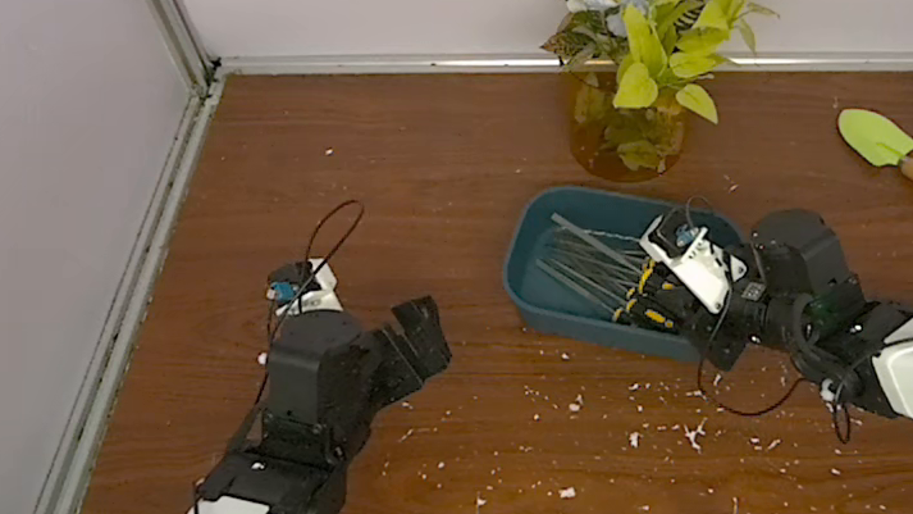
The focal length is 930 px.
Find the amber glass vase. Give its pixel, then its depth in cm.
(630, 146), 112.0 cm
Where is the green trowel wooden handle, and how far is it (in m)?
(885, 144), 1.153 m
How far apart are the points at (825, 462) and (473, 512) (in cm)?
34.2
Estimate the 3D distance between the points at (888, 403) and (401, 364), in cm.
38.9
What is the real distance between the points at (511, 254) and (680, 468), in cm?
27.3
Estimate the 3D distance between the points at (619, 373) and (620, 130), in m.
0.290
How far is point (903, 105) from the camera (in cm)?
119.3
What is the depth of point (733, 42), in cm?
98.2
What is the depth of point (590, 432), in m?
0.930
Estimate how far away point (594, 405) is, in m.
0.943
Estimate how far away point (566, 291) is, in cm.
102.4
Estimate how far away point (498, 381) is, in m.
0.956
